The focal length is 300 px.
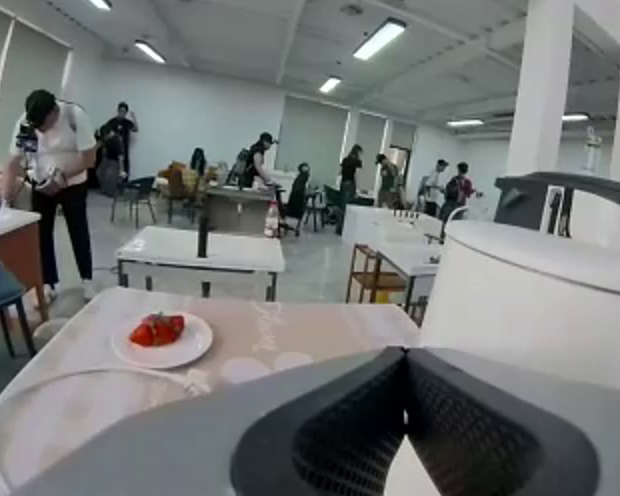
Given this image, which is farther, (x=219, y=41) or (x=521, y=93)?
(x=219, y=41)

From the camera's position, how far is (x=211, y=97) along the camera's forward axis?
16.810ft

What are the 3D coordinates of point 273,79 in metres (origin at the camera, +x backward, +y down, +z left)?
(-4.937, -2.907, 0.778)

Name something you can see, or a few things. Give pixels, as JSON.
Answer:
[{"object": "kettle", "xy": [565, 299]}]

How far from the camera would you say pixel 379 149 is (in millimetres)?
4726

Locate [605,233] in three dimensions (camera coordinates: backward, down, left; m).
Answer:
(-0.697, -0.017, -0.966)

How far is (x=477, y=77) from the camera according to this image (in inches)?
137.01

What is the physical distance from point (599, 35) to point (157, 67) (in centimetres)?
642.7

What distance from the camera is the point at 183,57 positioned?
4.839 metres

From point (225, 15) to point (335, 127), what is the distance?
8.170 ft

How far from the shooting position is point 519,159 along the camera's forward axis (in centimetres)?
149.2

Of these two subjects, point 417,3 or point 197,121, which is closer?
point 417,3

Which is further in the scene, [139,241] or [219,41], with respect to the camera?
[219,41]

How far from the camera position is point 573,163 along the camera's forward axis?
11.401ft

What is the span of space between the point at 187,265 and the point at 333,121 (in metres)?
4.365

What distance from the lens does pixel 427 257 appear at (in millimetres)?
1737

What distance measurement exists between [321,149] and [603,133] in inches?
188.73

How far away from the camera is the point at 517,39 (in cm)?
196.2
